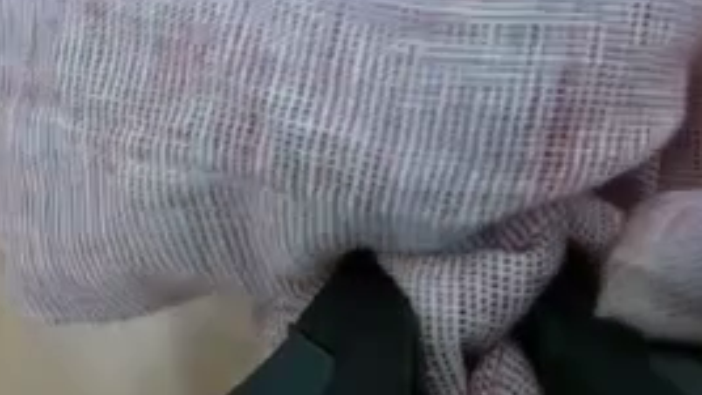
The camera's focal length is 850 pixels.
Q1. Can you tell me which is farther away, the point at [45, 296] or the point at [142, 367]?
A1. The point at [142, 367] lies farther out.

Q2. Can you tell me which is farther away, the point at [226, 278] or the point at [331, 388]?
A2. The point at [226, 278] lies farther out.

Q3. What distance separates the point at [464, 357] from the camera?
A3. Looks like 79 millimeters.

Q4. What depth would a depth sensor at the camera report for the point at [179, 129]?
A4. It's roughly 86 millimeters from the lens.

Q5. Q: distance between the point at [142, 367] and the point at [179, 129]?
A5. Roughly 71 millimeters.

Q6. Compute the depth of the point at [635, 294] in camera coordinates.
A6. 83 millimeters, roughly.

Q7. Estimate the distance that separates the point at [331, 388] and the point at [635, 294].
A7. My estimate is 34 millimeters.

